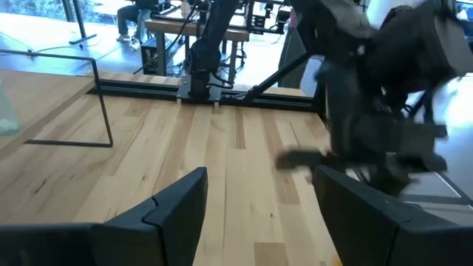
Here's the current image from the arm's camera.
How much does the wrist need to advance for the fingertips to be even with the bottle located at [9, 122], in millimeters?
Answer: 151 mm
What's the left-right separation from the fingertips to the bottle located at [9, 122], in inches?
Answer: left: 10.3 in
